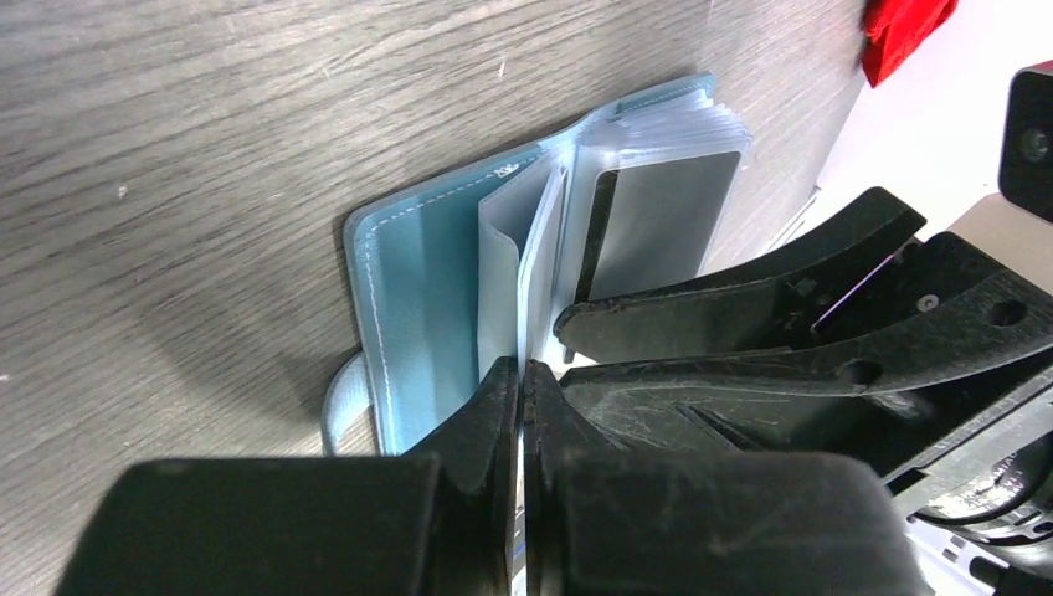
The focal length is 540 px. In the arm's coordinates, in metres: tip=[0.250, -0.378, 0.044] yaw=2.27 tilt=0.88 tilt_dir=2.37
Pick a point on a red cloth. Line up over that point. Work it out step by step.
Red cloth: pixel (889, 36)
Where the gripper would land: (474, 336)
Error right in the image ≈ 0.396 m
Error up in the image ≈ -0.017 m (measured in the arm's xy plane; from this camera angle, the point appears above the landing spot)
Image right, in the arm's axes = (cos(yaw), sin(yaw)) = (cos(2.27), sin(2.27)) = (-0.644, 0.765)
Image up, in the arm's axes = (-sin(yaw), cos(yaw)) = (-0.765, -0.644)
Move = error right × image right + error up × image up = 0.396 × (-0.644, 0.765) + (-0.017) × (-0.765, -0.644) = (-0.242, 0.314) m
Goal = tip + move = (0.250, -0.378) + (-0.242, 0.314) = (0.008, -0.064) m
Length of the move = √((-0.242)² + 0.314²) = 0.396 m
Lined up already (within 0.02 m)? 0.396 ≥ 0.02, so no
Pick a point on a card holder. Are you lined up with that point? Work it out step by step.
Card holder: pixel (462, 247)
Where the gripper would land: (474, 336)
Error right in the image ≈ 0.006 m (measured in the arm's xy plane; from this camera angle, the point appears left of the landing spot)
Error up in the image ≈ 0.026 m
Image right, in the arm's axes = (cos(yaw), sin(yaw)) = (cos(2.27), sin(2.27)) = (-0.644, 0.765)
Image up, in the arm's axes = (-sin(yaw), cos(yaw)) = (-0.765, -0.644)
Move = error right × image right + error up × image up = 0.006 × (-0.644, 0.765) + 0.026 × (-0.765, -0.644) = (-0.024, -0.012) m
Goal = tip + move = (0.250, -0.378) + (-0.024, -0.012) = (0.226, -0.390) m
Length of the move = √((-0.024)² + (-0.012)²) = 0.027 m
Lined up (within 0.02 m)? 0.027 ≥ 0.02, so no
